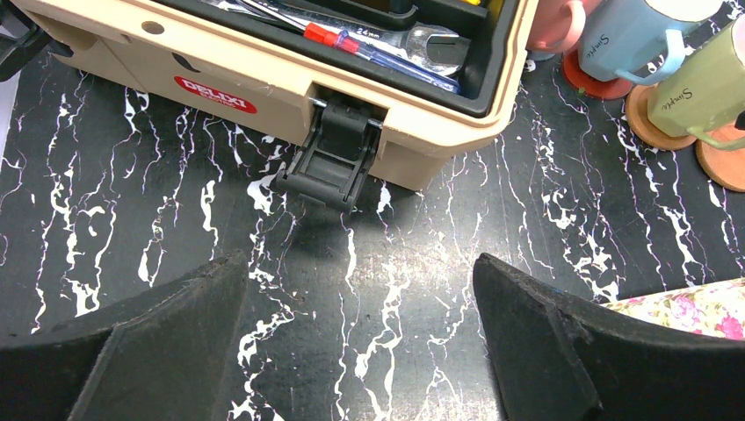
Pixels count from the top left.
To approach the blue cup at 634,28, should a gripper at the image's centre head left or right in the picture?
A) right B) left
A) right
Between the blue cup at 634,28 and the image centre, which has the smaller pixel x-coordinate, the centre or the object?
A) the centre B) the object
A) the centre
